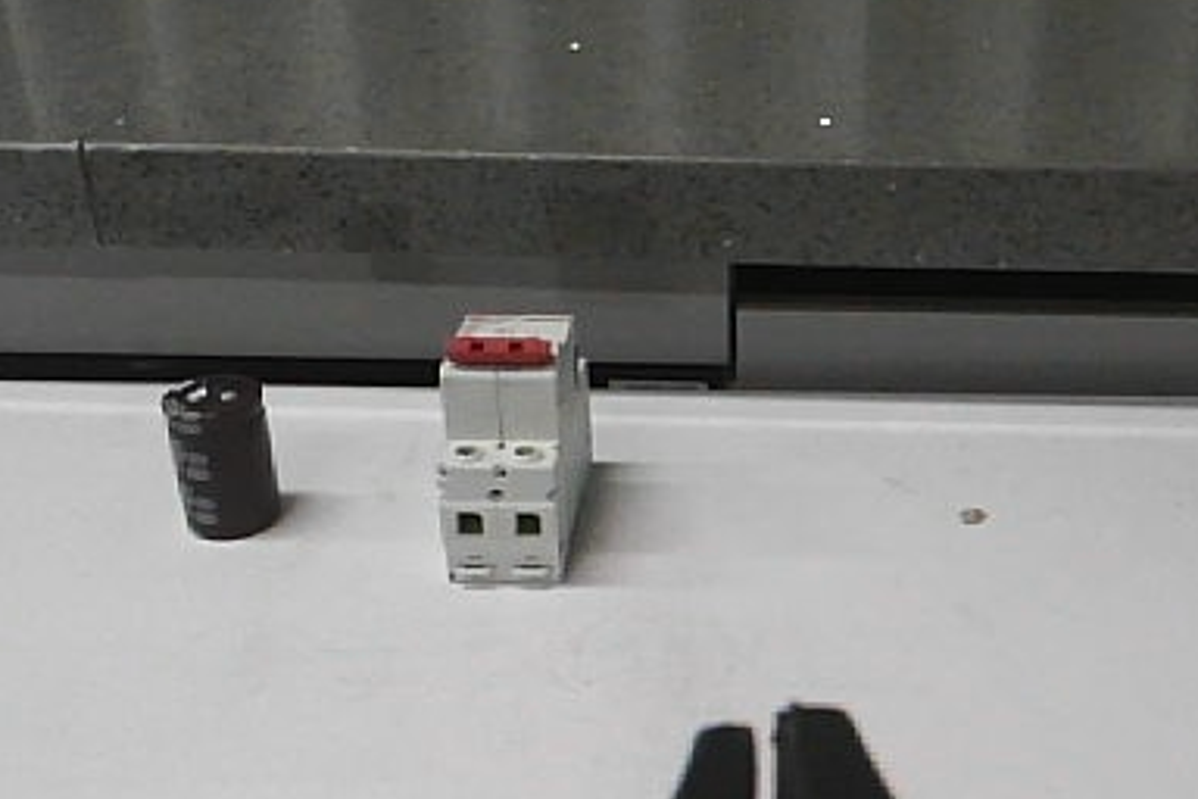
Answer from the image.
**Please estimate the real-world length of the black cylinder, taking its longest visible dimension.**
About 5.2 centimeters.

